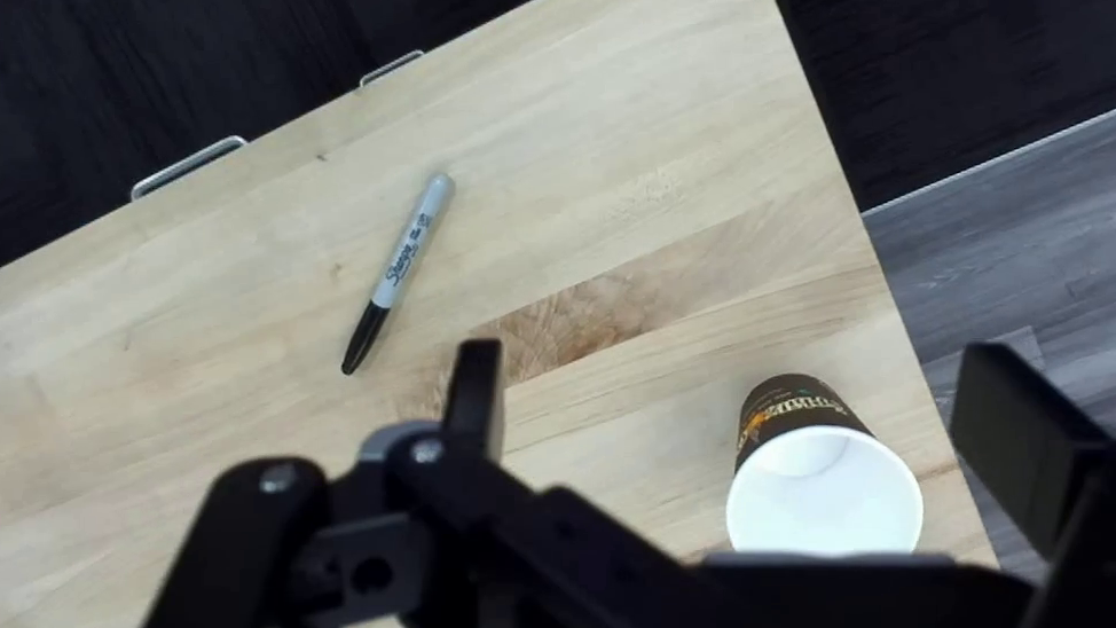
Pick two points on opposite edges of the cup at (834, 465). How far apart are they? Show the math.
True size ≈ 7.6 cm
Opposite edges: (736, 460), (910, 470)
Size in pixels = √((910 − 736)² + (470 − 460)²) = 174 px
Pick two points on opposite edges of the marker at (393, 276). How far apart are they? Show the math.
True size ≈ 13.4 cm
Opposite edges: (344, 373), (446, 175)
Size in pixels = √((446 − 344)² + (373 − 175)²) = 223 px
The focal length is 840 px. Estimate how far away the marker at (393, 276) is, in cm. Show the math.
Distance from the camera = focal length × true size / size in pixels = 840 × 13.4 / 223 = 50.5 cm
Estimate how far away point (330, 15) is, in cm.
131.7
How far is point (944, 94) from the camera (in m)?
1.237
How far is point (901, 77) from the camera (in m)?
1.237
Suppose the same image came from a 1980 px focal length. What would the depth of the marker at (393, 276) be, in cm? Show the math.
Distance from the camera = focal length × true size / size in pixels = 1980 × 13.4 / 223 = 119.0 cm
